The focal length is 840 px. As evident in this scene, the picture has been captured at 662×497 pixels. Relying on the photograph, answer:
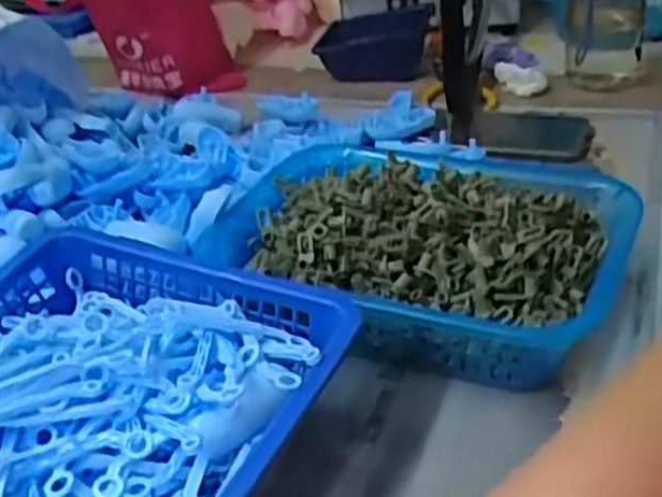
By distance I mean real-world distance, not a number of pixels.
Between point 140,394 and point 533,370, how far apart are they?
0.706 ft

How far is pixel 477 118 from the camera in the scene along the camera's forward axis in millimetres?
799

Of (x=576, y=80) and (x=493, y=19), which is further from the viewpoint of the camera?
(x=493, y=19)

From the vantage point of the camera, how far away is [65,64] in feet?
2.586

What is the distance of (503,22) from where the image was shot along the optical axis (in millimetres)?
1012

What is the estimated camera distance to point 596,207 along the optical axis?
536 millimetres

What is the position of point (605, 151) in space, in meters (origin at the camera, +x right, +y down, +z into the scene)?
(0.237, -0.084, 0.717)

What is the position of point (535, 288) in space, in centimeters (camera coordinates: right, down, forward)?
(11.7, 2.3, 47.5)

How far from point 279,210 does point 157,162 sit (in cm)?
13.8

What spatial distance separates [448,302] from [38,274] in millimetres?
252

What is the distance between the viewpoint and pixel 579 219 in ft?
1.701

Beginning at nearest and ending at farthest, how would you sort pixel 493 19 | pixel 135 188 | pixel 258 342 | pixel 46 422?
pixel 46 422 < pixel 258 342 < pixel 135 188 < pixel 493 19

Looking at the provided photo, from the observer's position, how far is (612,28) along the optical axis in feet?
2.759

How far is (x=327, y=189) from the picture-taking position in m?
0.567

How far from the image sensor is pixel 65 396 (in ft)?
1.304

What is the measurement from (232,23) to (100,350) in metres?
0.705

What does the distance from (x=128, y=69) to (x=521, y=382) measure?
26.48 inches

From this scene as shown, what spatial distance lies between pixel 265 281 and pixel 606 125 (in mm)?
416

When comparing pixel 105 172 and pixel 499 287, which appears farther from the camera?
pixel 105 172

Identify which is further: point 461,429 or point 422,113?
point 422,113

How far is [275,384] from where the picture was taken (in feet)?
1.365

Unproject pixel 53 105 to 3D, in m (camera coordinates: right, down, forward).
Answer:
(-0.261, -0.134, 0.795)

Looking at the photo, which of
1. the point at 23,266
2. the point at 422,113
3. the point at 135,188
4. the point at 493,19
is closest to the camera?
the point at 23,266
